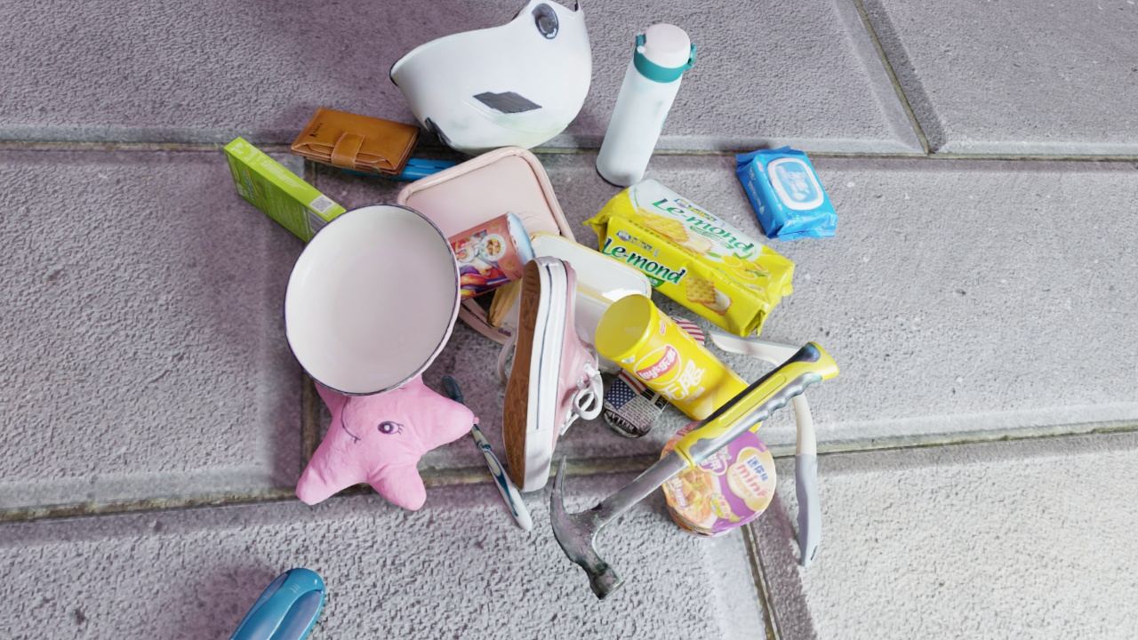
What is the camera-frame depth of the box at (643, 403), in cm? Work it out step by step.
Edges: (686, 319), (615, 432)
True span across the view ~ 15.1 cm
Span in the image = sqrt((686 - 615)**2 + (432 - 319)**2) = 133 px
Focal length ~ 820 px
Distance = focal length * true span / span in the image = 820 * 15.1 / 133 = 93.1 cm
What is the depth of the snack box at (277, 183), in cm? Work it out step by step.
Edges: (224, 146), (331, 220)
True span across the view ~ 14.7 cm
Span in the image = sqrt((331 - 224)**2 + (220 - 146)**2) = 130 px
Distance = focal length * true span / span in the image = 820 * 14.7 / 130 = 92.7 cm
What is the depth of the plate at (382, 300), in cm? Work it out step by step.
Edges: (371, 205), (371, 395)
True span across the view ~ 18.6 cm
Span in the image = 395 - 205 = 190 px
Distance = focal length * true span / span in the image = 820 * 18.6 / 190 = 80.3 cm
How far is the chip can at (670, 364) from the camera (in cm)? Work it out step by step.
Edges: (606, 310), (719, 407)
True span across the view ~ 15.5 cm
Span in the image = sqrt((719 - 606)**2 + (407 - 310)**2) = 149 px
Distance = focal length * true span / span in the image = 820 * 15.5 / 149 = 85.3 cm
